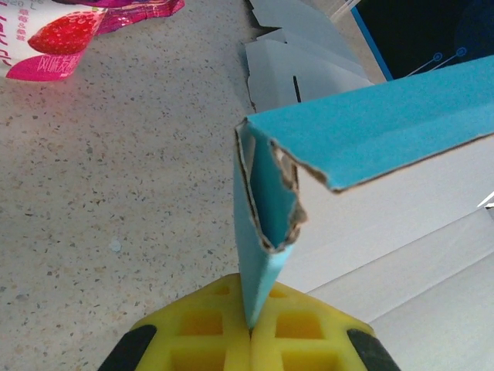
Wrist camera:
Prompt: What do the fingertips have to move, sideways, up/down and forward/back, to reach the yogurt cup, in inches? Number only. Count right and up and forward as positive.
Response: [-4.6, +2.8, +4.7]

